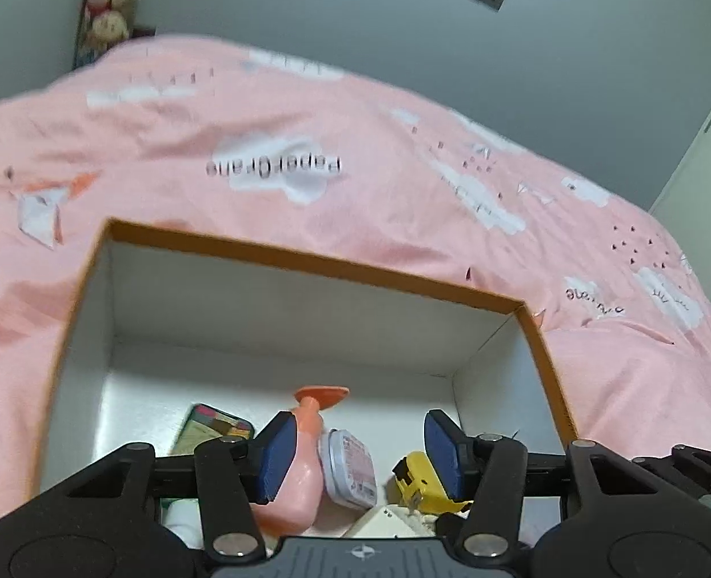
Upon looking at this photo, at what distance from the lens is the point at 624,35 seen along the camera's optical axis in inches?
62.25

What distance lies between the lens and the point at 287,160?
1.715ft

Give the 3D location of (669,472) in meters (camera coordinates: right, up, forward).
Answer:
(0.143, -0.080, 0.141)

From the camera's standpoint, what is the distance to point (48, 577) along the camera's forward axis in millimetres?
40

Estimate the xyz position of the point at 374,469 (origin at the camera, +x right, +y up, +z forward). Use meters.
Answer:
(0.013, -0.132, 0.293)

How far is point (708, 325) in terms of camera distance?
28.87 inches

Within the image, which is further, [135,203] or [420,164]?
[420,164]

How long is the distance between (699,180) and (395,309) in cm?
255.4

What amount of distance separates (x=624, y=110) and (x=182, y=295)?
2429 millimetres

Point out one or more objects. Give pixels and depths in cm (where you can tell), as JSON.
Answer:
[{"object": "small round tin", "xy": [348, 469], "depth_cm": 24.1}, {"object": "green patterned tin", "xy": [214, 429]}, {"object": "yellow tape measure", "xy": [420, 477], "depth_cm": 26.2}, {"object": "pink pump bottle", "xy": [303, 469]}, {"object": "orange-rimmed white box", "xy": [314, 266], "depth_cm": 25.4}, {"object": "pink quilt", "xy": [303, 126], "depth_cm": 54.6}]

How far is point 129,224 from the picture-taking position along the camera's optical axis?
8.21 inches

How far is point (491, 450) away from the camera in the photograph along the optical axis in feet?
0.32

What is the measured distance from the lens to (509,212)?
74.2 cm

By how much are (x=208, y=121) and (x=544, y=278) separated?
0.53m

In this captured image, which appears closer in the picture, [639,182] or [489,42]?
[489,42]

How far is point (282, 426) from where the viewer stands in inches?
4.79

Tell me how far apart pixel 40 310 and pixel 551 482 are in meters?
0.33

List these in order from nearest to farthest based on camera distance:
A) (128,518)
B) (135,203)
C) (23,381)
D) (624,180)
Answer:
(128,518) → (23,381) → (135,203) → (624,180)
